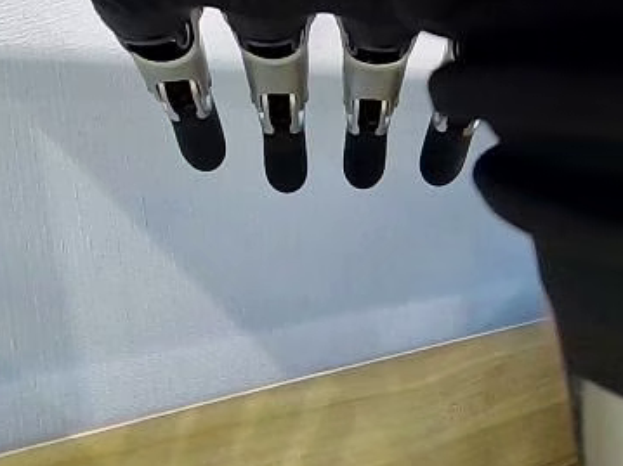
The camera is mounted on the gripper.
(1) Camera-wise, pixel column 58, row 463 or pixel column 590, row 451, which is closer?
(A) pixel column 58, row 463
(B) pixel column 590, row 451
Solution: (B) pixel column 590, row 451
